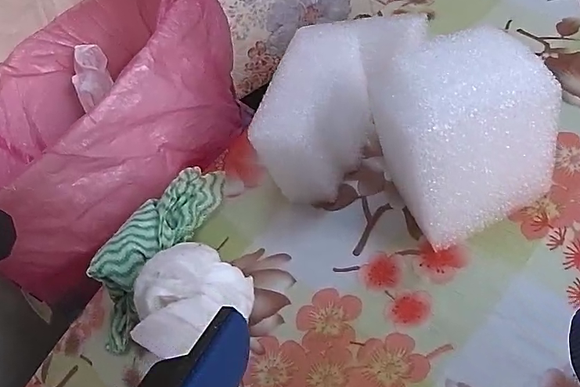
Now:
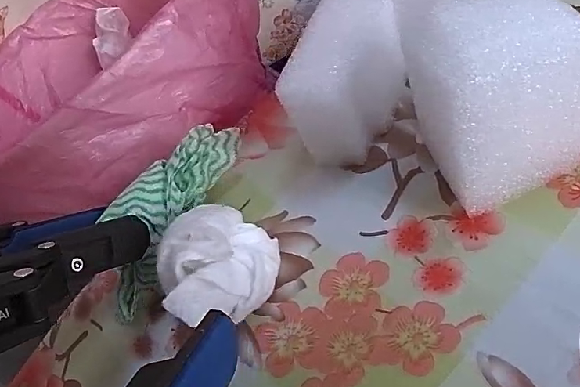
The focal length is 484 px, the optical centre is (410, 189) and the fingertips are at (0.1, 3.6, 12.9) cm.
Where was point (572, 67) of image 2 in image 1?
[527, 109]
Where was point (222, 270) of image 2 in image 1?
[193, 307]
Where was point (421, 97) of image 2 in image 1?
[386, 140]
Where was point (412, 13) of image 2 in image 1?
[377, 57]
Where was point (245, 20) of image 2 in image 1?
[218, 60]
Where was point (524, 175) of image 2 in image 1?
[487, 210]
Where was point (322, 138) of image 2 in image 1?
[293, 178]
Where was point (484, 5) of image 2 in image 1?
[443, 51]
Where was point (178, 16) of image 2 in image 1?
[153, 60]
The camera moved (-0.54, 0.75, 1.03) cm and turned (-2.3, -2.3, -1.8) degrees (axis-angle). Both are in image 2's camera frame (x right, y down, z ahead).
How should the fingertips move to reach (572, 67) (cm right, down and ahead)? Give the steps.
Match in image 1: (527, 109)
Lens distortion: too large to triangulate
Estimated depth ≈ 15.2 cm
Right of the camera ≈ 5.4 cm
Down from the camera ≈ -4.1 cm
Offset = (right, down, depth) − fingertips = (5.4, -4.1, 15.2) − (0.1, 3.6, 12.9) = (5.3, -7.7, 2.3) cm
Between the fingers? no
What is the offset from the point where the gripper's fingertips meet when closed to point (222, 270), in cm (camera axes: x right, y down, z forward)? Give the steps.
Match in image 1: (193, 307)
Lens distortion: too large to triangulate
Estimated depth ≈ 16.4 cm
Right of the camera ≈ -6.8 cm
Down from the camera ≈ 2.9 cm
Offset = (right, down, depth) − fingertips = (-6.8, 2.9, 16.4) − (0.1, 3.6, 12.9) = (-6.9, -0.7, 3.5) cm
Between the fingers? no
